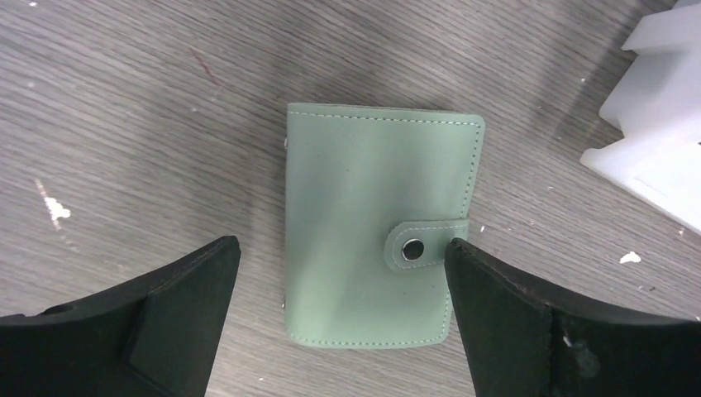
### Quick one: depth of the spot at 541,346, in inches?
3.0

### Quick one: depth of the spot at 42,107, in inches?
5.7

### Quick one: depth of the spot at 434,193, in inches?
5.4

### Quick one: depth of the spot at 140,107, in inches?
5.8

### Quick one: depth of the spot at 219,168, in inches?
6.2

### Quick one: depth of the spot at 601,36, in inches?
5.9

